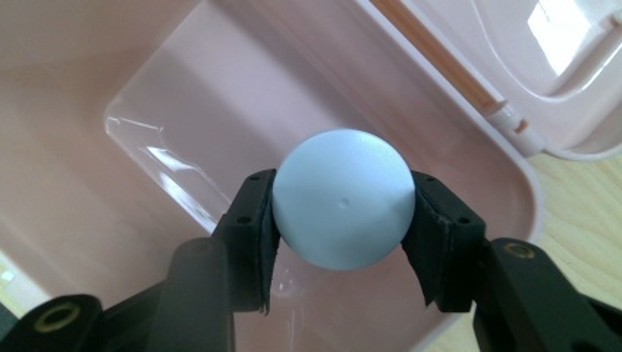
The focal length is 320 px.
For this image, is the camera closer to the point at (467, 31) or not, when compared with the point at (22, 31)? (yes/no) no
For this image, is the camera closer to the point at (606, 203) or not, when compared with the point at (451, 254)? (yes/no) no
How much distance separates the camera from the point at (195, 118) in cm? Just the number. 23.5
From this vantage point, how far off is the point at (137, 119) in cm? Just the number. 23.7
